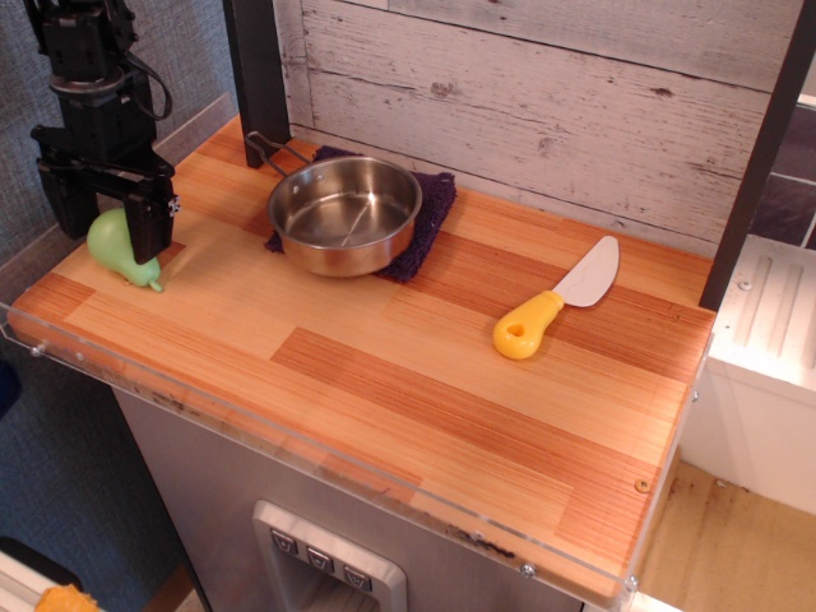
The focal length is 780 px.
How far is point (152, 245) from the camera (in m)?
0.480
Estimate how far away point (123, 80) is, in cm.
43.4
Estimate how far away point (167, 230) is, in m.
0.484
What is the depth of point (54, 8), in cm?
41.6
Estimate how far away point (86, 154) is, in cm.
45.0
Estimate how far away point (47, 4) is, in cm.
42.4
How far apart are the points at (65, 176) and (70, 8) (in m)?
0.104
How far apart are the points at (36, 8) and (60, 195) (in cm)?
11.4
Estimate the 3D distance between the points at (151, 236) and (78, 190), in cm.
6.4
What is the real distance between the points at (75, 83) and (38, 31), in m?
0.031
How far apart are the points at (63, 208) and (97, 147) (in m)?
0.063
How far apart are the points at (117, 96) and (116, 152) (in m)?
0.032
